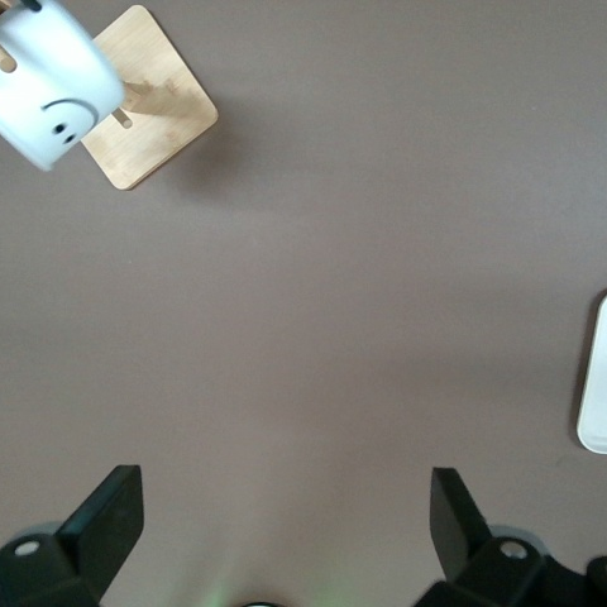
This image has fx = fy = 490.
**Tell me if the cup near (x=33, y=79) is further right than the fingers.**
no

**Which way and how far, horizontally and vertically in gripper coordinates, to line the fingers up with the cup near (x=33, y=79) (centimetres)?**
16.6cm left; 19.2cm up

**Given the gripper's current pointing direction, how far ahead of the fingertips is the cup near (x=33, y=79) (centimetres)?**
around 15.3cm

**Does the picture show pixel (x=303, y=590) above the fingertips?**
no

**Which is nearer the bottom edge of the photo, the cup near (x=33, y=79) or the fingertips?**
the fingertips

